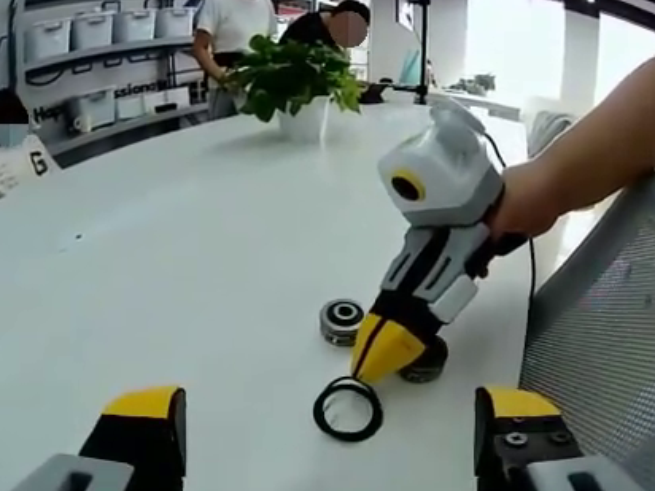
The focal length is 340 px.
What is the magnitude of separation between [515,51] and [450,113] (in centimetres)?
555.3

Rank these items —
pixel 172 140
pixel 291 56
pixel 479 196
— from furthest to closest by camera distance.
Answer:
pixel 172 140, pixel 291 56, pixel 479 196

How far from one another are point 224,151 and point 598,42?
5.73m

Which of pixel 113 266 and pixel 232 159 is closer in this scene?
pixel 113 266

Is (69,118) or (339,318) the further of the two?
(69,118)

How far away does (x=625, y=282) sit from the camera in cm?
19.9

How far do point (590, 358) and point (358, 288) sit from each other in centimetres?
23.4

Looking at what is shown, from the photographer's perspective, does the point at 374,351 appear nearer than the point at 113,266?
Yes

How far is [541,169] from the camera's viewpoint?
0.735ft

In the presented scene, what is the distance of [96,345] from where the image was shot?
26.4 centimetres

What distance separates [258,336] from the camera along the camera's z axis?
286mm

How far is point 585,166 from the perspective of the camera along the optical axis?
21.0 cm

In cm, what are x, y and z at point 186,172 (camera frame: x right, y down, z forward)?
(-31.9, -16.3, 70.2)

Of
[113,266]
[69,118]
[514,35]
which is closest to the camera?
[113,266]

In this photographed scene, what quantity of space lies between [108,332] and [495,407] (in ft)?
1.11

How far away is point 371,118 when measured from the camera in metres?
1.28

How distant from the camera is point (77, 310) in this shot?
30.6cm

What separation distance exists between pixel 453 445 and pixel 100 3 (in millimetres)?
3116

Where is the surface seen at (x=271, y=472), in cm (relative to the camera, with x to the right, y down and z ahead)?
(-3.8, 14.5, 17.7)

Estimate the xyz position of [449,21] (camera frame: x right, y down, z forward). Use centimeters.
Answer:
(194.3, -366.7, 435.0)

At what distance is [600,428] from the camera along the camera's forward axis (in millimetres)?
141

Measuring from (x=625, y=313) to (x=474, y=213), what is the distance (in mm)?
156

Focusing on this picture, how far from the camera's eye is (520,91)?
13.777 ft
